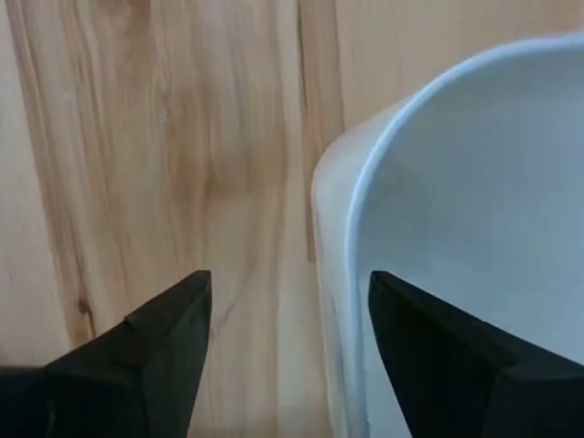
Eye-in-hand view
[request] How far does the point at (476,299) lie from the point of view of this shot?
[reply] By my estimate, the point at (476,299) is 148mm from the camera.
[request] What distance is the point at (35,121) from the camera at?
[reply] Measured from the camera, the point at (35,121) is 119mm away.
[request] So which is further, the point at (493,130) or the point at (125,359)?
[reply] Checking the point at (493,130) against the point at (125,359), the farther from the camera turns out to be the point at (493,130).
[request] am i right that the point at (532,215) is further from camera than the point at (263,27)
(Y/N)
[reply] Y
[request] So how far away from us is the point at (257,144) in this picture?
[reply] From the lens, the point at (257,144) is about 127mm away.
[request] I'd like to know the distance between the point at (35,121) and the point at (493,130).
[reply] The vector from the point at (35,121) to the point at (493,130) has a length of 149mm.
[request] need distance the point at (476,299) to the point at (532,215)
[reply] Straight-line distance, the point at (476,299) to the point at (532,215): 35mm.
